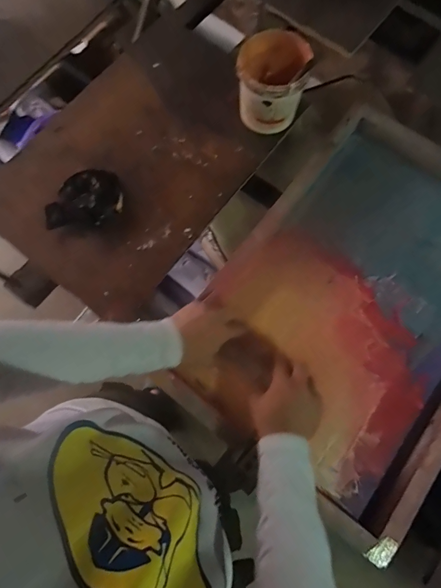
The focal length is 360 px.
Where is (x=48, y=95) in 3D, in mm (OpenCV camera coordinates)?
(-793, -916, 1652)

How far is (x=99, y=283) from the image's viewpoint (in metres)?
0.654

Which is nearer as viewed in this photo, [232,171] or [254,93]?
[254,93]

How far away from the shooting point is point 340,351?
614 millimetres

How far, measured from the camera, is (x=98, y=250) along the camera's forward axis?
67.0cm

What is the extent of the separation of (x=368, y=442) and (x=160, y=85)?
794mm

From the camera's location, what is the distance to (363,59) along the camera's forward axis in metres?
1.797

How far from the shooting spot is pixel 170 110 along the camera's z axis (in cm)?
74.0

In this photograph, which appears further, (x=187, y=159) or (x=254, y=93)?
(x=187, y=159)

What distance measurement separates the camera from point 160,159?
0.722m

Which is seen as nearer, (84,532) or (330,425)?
(84,532)

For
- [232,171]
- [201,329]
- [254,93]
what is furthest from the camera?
[232,171]

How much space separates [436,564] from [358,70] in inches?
85.16

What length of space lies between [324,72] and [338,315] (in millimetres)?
1689

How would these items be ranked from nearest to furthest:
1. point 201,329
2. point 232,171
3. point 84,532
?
1. point 84,532
2. point 201,329
3. point 232,171

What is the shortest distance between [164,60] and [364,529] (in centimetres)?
95.8

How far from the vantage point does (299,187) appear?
0.674m

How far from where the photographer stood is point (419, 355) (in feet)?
2.011

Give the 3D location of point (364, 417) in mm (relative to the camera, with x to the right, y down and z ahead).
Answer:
(236, 203, 585)

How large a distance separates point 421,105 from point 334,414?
5.368 feet

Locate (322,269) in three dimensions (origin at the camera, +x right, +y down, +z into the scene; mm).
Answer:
(187, -45, 655)

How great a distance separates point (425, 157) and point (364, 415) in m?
0.492

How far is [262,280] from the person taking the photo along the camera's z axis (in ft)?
2.065
